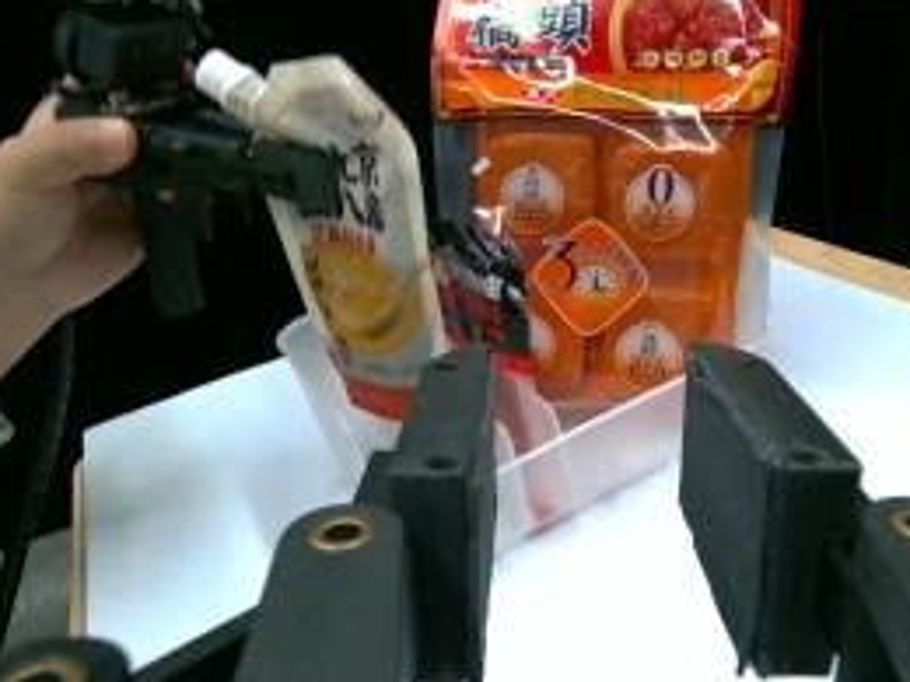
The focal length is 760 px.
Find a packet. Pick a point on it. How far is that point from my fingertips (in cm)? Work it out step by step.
Where the fingertips would meet: at (587, 397), depth ≈ 11.2 cm
Packet: at (614, 54), depth ≈ 38.8 cm
Ahead = object depth - fingertip depth = 38.8 - 11.2 = 27.6 cm
Right of the fingertips ≈ 3.6 cm
Down from the fingertips ≈ -15.9 cm
Total distance = sqrt(ahead^2 + right^2 + down^2) = sqrt(27.6^2 + 3.6^2 + (-15.9)^2) = 32.1 cm
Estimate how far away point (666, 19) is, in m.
0.381
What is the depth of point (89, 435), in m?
0.517
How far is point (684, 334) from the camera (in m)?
0.401
